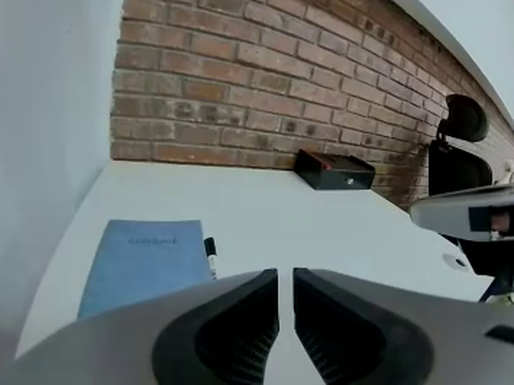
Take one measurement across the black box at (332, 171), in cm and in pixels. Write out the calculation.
True size ≈ 27.0 cm
Edge pixels: (294, 167), (373, 177)
Size in pixels = sqrt((373 - 294)^2 + (177 - 167)^2) = 80 px
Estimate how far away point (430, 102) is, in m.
0.973
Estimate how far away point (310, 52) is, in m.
0.629
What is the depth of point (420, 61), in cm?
84.9
